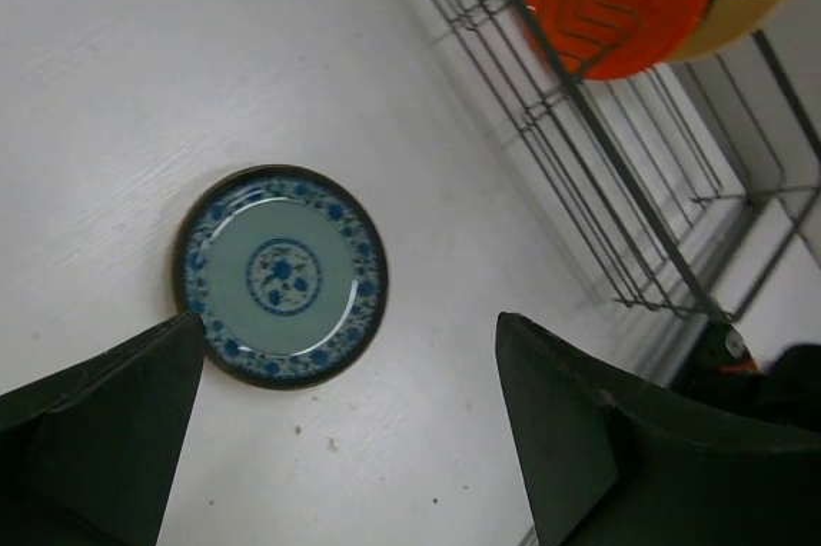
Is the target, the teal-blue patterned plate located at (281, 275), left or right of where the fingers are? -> Left.
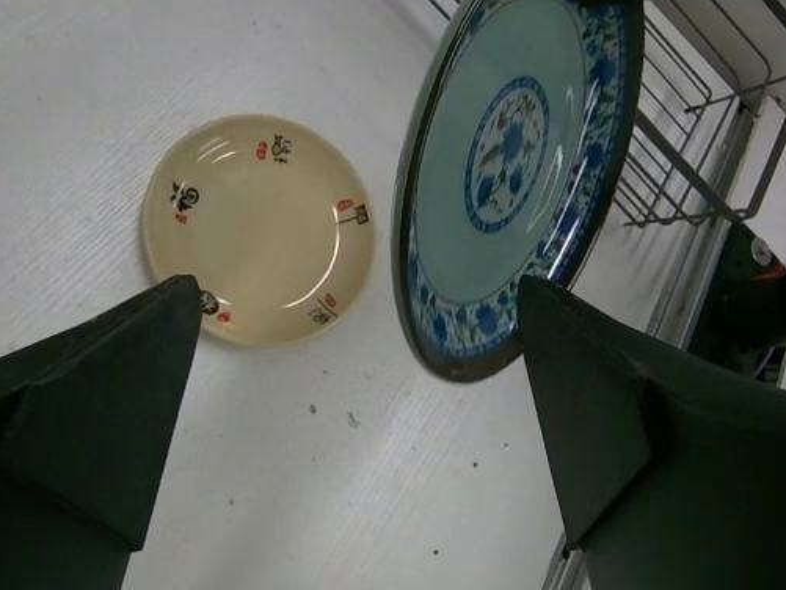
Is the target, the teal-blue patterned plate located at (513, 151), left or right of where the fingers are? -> Right.
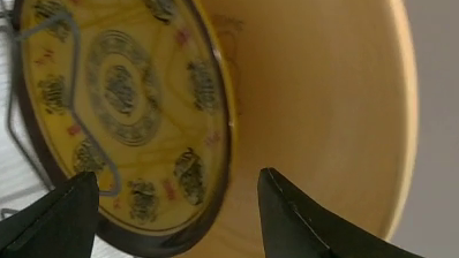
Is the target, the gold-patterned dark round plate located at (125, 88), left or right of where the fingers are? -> Left.
